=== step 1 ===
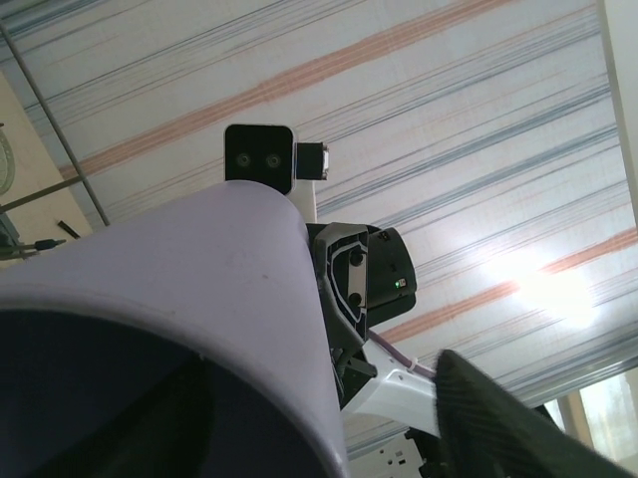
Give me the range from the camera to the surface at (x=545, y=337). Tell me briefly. Estimated at 83.2 cm.
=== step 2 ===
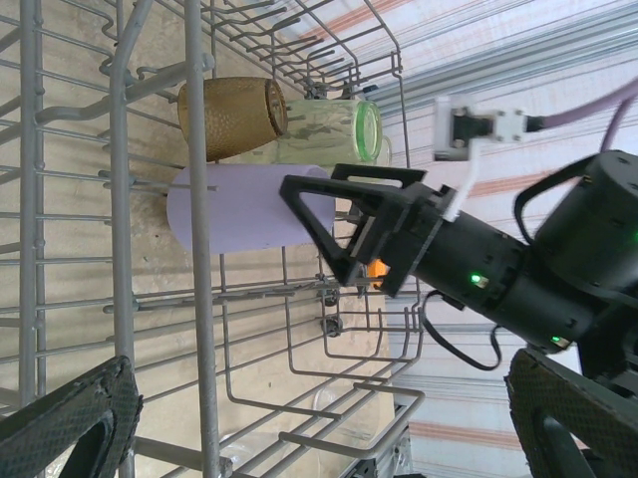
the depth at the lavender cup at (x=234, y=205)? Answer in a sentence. It's roughly 30.1 cm from the lens.
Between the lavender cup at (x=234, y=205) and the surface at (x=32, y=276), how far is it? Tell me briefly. Straight line: 17.1 cm.
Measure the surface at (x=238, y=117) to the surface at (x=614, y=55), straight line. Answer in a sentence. They're about 78.3 cm apart.
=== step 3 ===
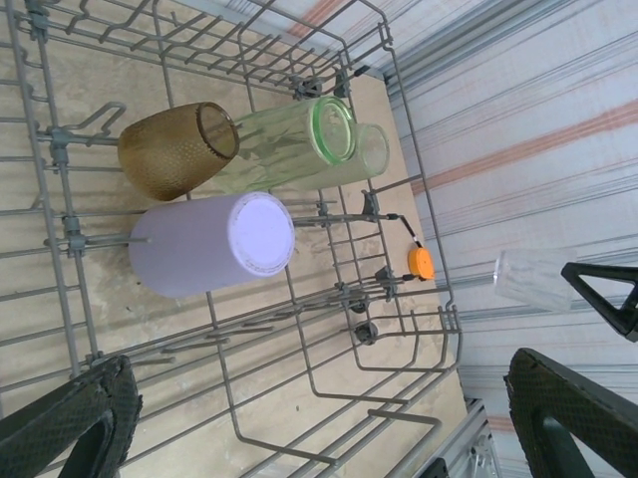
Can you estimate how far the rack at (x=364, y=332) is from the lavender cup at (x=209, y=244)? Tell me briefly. Best guess: 35.2 cm.
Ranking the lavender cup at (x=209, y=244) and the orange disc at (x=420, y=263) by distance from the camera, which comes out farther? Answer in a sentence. My answer is the orange disc.
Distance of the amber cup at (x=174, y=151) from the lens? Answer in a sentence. It's roughly 30.2 cm from the lens.
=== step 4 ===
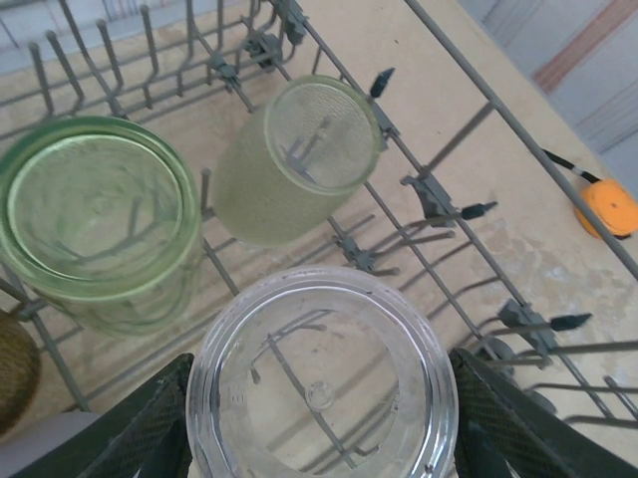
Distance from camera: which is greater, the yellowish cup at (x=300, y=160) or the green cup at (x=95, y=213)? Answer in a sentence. The more distant is the yellowish cup.
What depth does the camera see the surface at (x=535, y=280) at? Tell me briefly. Close to 36.0 cm.
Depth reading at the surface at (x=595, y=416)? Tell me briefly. Around 32.3 cm.
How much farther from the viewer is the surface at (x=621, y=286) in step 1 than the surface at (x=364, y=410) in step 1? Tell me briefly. Around 45.9 cm, I think.
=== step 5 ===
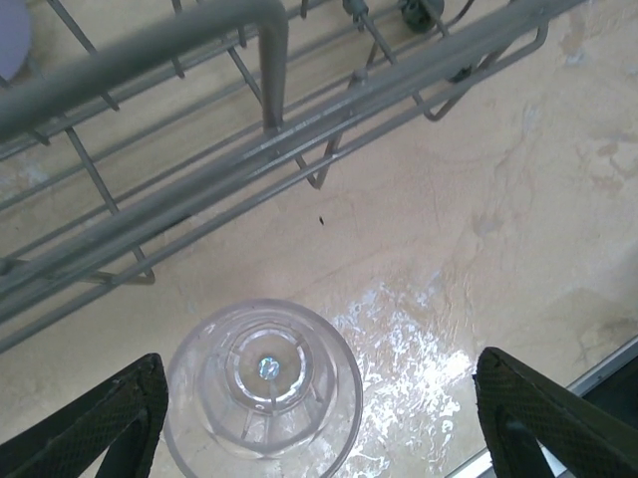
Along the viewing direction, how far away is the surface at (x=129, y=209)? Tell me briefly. About 10.3 cm from the camera.
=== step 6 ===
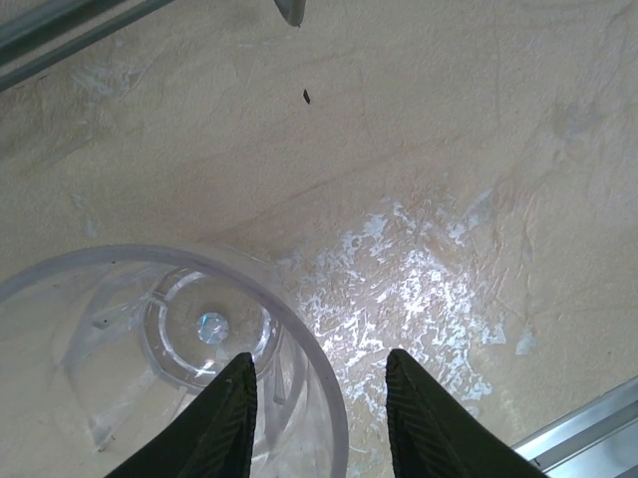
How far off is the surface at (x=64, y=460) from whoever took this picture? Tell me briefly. 16.4 cm.
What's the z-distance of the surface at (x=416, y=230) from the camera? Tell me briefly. Estimated at 16.6 cm.
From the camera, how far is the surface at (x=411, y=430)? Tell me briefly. Estimated at 7.5 cm.
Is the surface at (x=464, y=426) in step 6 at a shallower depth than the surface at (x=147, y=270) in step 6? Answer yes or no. Yes.
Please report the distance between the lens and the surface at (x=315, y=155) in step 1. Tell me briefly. Roughly 24.0 cm from the viewpoint.
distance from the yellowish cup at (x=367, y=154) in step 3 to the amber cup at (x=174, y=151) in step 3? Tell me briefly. Around 20.2 cm, point to point.
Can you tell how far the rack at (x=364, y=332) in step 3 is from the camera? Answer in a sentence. That's 55.5 cm.
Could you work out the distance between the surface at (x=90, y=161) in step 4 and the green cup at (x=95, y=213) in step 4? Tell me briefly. approx 1.8 cm
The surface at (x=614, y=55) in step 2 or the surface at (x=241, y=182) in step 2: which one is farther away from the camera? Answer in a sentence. The surface at (x=614, y=55) in step 2 sits farther back.
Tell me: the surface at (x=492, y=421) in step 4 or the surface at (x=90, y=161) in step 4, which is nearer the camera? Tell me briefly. the surface at (x=492, y=421) in step 4
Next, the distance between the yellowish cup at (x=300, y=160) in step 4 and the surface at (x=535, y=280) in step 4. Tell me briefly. About 29.4 cm.
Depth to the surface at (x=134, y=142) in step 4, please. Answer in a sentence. That's 13.0 cm.
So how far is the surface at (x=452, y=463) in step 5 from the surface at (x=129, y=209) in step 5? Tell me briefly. Roughly 25.1 cm in a straight line.
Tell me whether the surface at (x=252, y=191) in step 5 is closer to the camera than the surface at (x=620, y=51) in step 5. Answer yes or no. Yes.
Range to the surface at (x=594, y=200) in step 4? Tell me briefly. Somewhere near 38.2 cm.
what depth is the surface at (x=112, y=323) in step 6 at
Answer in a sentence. The surface at (x=112, y=323) in step 6 sits about 15.9 cm away.
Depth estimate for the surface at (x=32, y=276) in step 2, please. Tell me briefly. Estimated at 14.0 cm.
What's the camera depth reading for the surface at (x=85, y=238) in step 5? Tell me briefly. Depth: 10.2 cm.
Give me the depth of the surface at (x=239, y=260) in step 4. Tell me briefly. About 30.8 cm.
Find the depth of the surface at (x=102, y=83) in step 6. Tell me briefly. Roughly 15.2 cm.
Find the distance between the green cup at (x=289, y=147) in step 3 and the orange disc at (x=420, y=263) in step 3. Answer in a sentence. My estimate is 45.4 cm.
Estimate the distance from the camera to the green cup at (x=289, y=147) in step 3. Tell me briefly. Around 33.9 cm.
